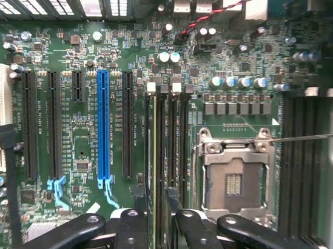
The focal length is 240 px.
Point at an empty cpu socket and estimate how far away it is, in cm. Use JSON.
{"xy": [235, 178], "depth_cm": 21.4}
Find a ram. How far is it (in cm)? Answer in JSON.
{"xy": [153, 147], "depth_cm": 20.7}
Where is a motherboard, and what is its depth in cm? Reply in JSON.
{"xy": [85, 57], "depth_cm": 20.1}
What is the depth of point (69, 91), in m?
0.202
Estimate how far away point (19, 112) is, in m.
0.200
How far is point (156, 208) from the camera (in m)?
0.210
